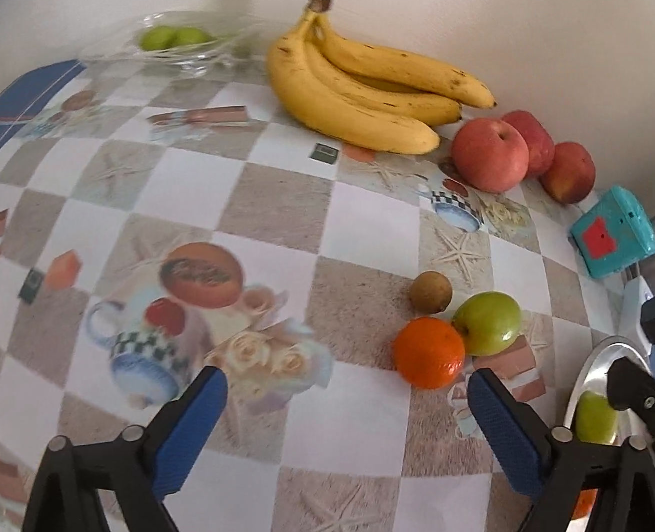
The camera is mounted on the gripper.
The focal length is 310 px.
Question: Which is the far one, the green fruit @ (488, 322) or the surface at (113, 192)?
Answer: surface at (113, 192)

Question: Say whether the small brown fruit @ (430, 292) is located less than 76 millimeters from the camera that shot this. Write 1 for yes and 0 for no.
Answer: 0

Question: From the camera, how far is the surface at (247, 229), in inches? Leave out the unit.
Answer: 7

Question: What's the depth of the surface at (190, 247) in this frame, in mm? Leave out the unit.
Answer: 173

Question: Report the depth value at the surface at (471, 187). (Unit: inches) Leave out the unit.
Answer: 10

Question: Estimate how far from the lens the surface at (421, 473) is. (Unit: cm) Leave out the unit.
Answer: 14

